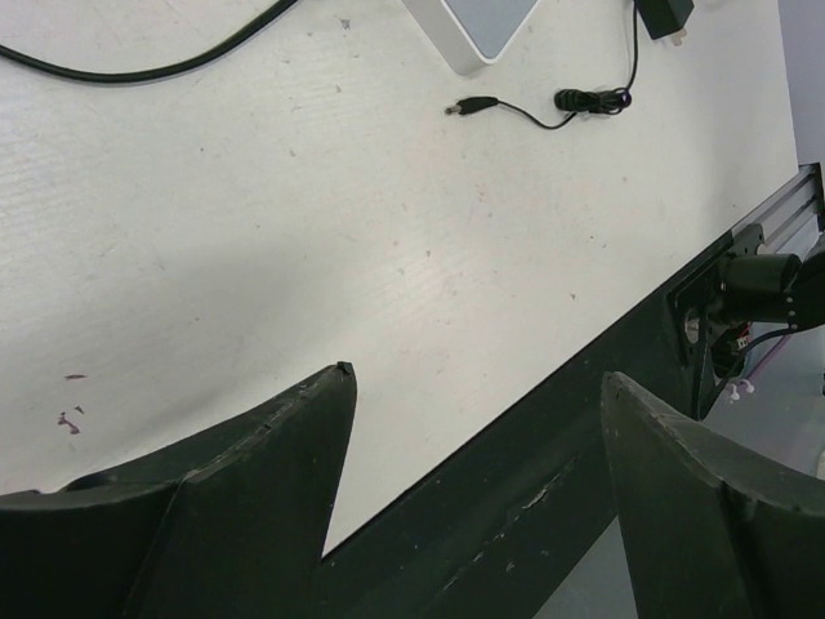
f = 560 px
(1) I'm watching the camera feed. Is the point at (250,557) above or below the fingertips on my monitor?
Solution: In the photo, the point at (250,557) is below the fingertips.
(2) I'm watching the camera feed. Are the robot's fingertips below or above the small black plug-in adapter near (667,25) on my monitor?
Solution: The robot's fingertips appear below the small black plug-in adapter near (667,25) in the camera image.
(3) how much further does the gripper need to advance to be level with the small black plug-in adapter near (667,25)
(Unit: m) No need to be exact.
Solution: The small black plug-in adapter near (667,25): 0.36 m.
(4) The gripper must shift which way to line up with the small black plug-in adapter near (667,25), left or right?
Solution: Right, no doubt.
